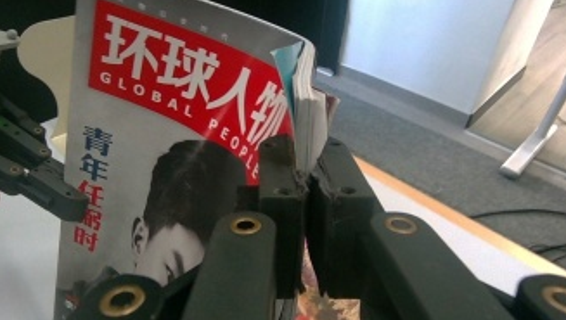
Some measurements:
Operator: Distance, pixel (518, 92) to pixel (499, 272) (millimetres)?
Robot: Roughly 2064 millimetres in a straight line.
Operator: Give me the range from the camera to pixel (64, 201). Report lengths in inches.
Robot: Depth: 8.6 inches.
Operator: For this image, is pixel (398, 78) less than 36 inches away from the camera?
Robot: no
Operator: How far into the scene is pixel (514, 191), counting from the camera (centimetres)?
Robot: I'd estimate 149.1 centimetres.
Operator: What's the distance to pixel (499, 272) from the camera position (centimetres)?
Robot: Depth: 41.4 centimetres.
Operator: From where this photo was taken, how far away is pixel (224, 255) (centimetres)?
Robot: 6.4 centimetres.
